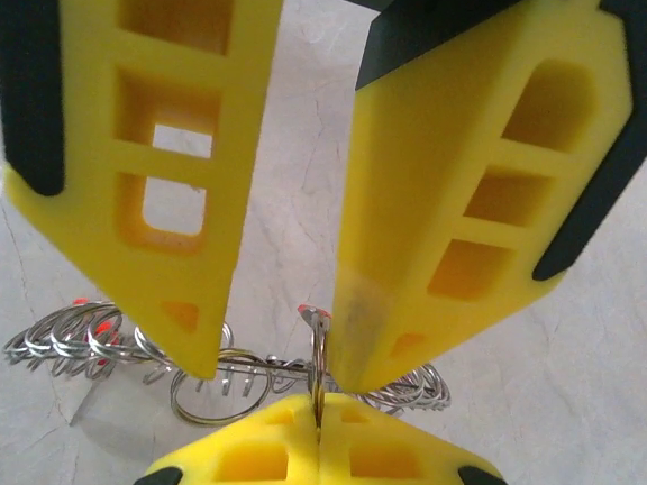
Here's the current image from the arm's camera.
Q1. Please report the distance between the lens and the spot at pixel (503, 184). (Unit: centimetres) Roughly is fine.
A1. 6 centimetres

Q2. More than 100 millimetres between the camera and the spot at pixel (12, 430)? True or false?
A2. true

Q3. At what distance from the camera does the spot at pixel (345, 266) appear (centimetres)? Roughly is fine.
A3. 9 centimetres

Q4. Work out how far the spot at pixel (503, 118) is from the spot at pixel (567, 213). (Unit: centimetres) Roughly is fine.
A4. 2 centimetres

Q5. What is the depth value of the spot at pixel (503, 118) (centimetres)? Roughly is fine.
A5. 5 centimetres

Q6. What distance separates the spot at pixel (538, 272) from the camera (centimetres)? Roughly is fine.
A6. 7 centimetres

